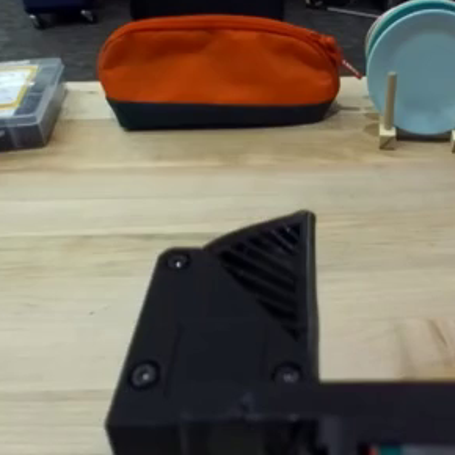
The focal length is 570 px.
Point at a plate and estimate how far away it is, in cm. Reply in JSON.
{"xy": [435, 47], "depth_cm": 50.8}
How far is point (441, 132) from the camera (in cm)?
54.3
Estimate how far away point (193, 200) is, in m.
0.48
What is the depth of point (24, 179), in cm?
51.2
